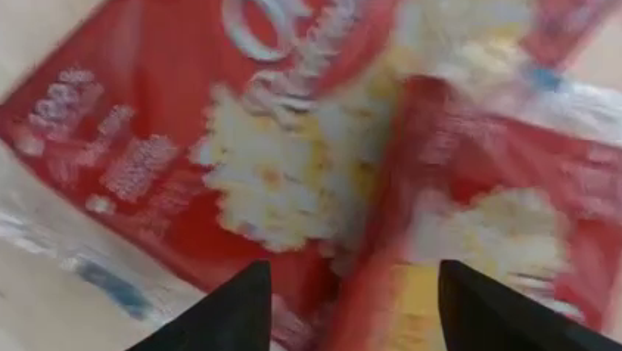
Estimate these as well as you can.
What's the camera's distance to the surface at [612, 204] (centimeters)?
14.1 centimeters, roughly.
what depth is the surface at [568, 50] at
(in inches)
The depth is 6.0 inches.
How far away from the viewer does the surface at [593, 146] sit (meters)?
0.139 meters.
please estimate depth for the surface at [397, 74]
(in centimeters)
About 13.5 centimeters.
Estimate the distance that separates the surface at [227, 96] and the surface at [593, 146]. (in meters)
0.106 meters or so.
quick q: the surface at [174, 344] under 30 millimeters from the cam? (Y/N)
N.
